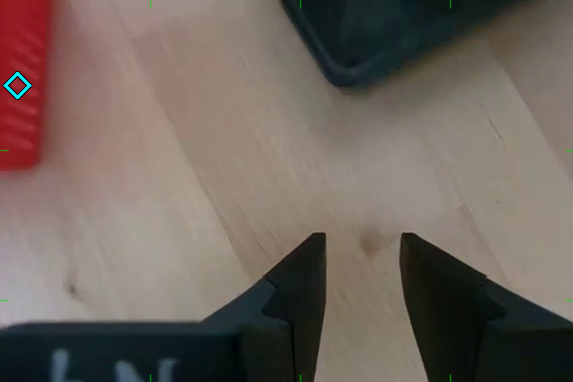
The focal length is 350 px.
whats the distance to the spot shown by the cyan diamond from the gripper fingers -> Roughly 144 mm.
